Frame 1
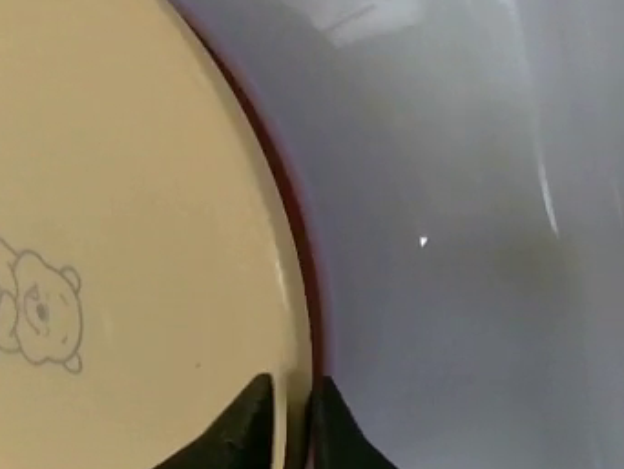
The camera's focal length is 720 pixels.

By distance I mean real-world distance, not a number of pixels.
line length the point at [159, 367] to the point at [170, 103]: 6.4 centimetres
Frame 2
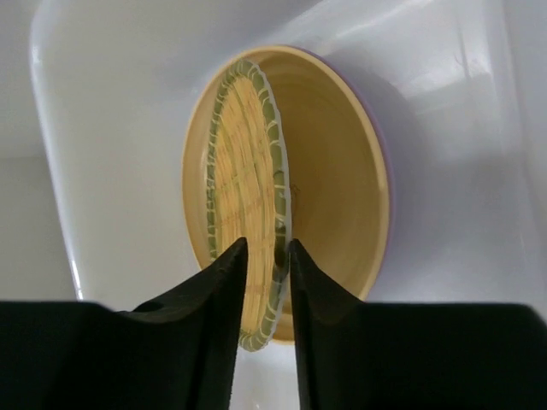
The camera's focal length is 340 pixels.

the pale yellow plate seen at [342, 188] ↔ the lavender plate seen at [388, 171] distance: 3.9 centimetres
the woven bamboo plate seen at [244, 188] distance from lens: 18.7 centimetres
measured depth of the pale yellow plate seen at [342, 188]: 20.3 centimetres
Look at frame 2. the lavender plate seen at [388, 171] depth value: 16.9 centimetres
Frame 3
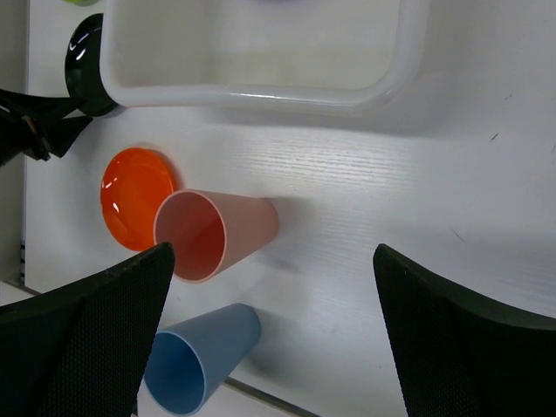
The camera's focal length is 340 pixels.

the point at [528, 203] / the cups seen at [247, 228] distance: 25.7 centimetres
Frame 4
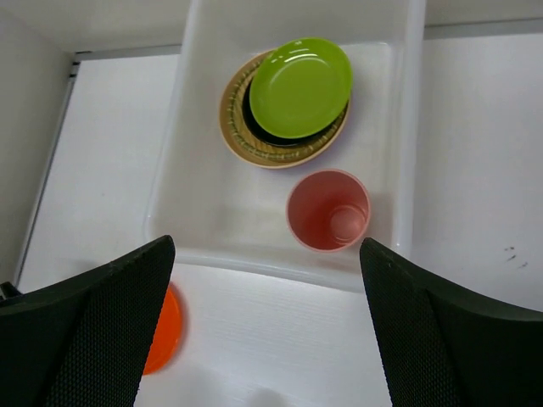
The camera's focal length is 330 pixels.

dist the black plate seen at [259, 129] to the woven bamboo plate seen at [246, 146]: 3.1 centimetres
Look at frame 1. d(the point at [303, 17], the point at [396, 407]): 9.9 centimetres
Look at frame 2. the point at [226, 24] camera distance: 23.4 centimetres
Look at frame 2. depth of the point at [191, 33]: 24.1 centimetres
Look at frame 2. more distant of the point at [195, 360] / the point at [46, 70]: The point at [46, 70]
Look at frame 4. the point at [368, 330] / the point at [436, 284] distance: 37.0 centimetres
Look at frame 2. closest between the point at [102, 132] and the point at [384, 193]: The point at [384, 193]
